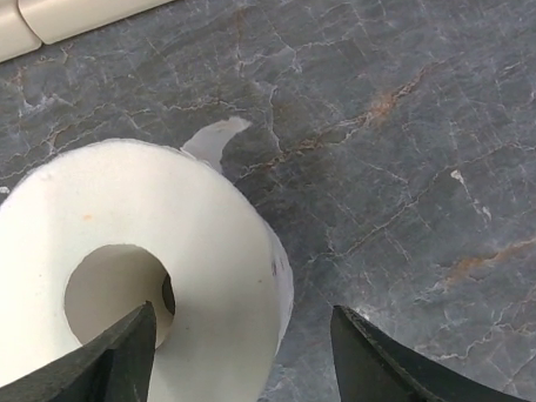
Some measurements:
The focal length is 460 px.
[request] I need to know whether the roll is less than 8 centimetres from the hand's fingertips.
[reply] yes
